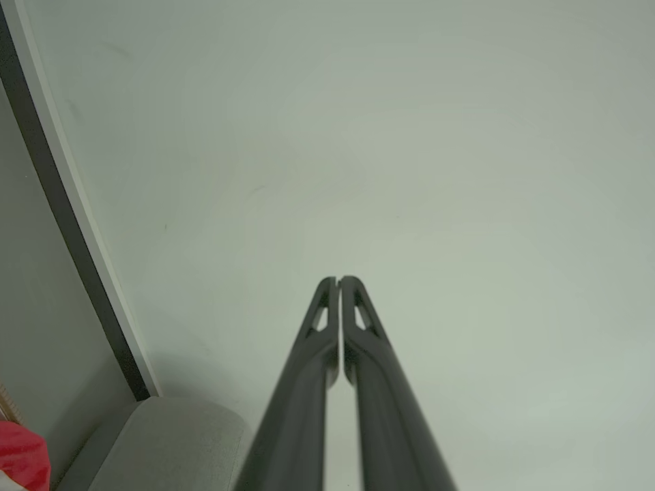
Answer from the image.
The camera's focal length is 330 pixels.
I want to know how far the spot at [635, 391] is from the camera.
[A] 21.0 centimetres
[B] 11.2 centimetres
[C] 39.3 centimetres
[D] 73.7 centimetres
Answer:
D
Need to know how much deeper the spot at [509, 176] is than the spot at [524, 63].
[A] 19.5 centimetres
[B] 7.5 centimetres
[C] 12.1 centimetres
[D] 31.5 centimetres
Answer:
B
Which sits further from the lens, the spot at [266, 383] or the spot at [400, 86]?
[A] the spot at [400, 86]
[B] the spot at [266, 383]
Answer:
B
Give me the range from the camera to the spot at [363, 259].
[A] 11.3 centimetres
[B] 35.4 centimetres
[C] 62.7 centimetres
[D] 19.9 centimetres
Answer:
C
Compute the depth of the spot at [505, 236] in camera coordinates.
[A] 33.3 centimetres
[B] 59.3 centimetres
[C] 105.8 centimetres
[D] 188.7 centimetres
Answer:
B
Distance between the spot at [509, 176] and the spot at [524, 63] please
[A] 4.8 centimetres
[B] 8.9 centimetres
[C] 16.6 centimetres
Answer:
C
